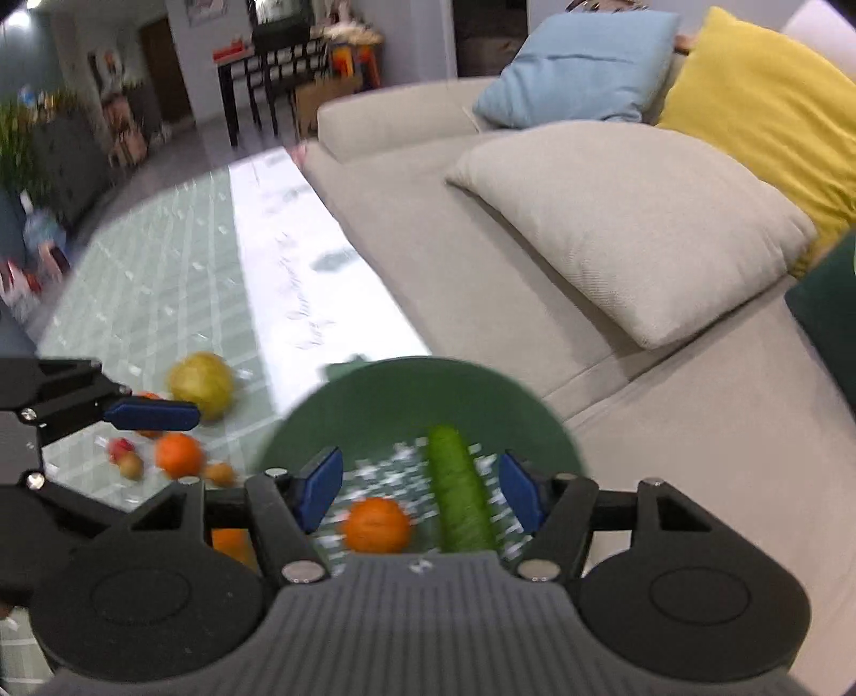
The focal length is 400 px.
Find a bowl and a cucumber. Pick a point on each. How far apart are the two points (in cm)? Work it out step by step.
Bowl: pixel (375, 396), depth ≈ 27.5 cm
Cucumber: pixel (463, 498), depth ≈ 23.5 cm
Gap across the image ≈ 8.3 cm
Depth gap = 27.5 - 23.5 = 4.0 cm
Total distance = √(gap across the image² + depth gap²) = √(8.3² + 4.0²) = 9.2 cm
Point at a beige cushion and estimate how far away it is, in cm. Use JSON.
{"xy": [632, 220], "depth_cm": 34.6}
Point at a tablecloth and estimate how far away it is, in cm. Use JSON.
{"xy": [161, 279], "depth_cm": 53.4}
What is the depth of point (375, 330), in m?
0.402
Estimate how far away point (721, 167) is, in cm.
38.9
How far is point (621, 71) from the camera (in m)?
0.567
